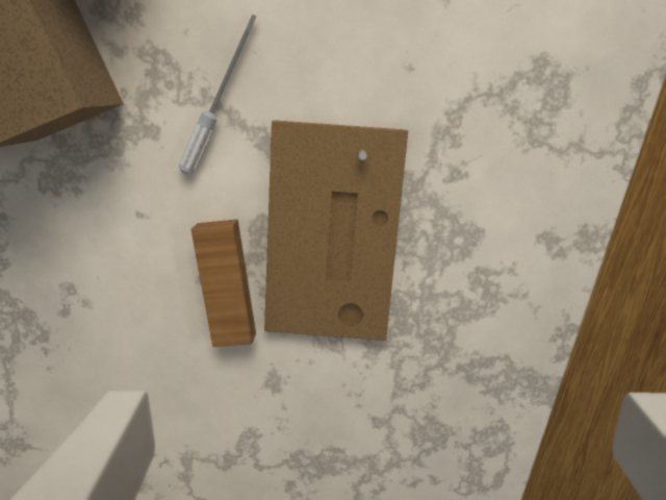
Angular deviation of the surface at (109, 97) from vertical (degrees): 0 deg
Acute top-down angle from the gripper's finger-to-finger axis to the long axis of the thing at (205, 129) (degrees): 62 deg
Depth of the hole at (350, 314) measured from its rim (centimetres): 0.5 cm
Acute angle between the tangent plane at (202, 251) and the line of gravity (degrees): 90 deg
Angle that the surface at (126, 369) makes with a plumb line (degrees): 90 deg
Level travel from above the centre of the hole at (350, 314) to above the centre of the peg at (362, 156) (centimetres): 11.4 cm
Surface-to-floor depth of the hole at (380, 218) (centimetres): 0.3 cm
